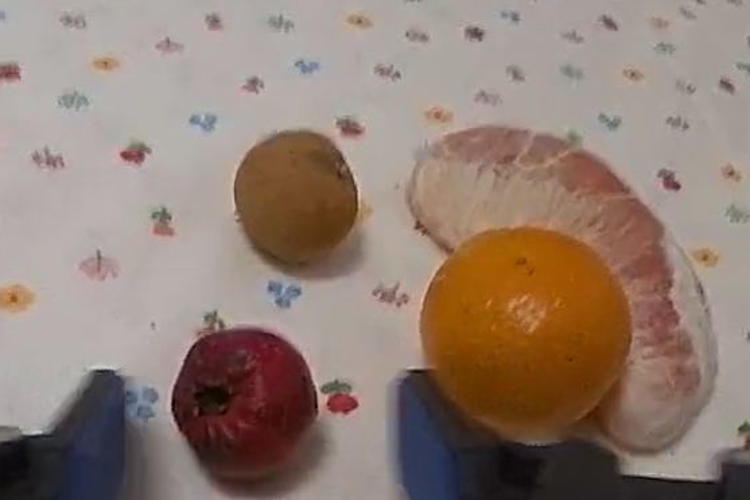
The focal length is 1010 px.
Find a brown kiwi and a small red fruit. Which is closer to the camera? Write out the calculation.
Brown kiwi: at (295, 194), depth ≈ 20.2 cm
Small red fruit: at (244, 402), depth ≈ 15.8 cm
Depths: 15.8 < 20.2
Answer: small red fruit
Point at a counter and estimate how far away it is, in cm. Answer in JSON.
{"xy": [7, 8], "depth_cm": 27.6}
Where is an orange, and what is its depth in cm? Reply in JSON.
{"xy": [528, 333], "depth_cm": 16.7}
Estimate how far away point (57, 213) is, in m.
0.212
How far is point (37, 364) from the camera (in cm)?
17.9
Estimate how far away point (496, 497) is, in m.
0.105
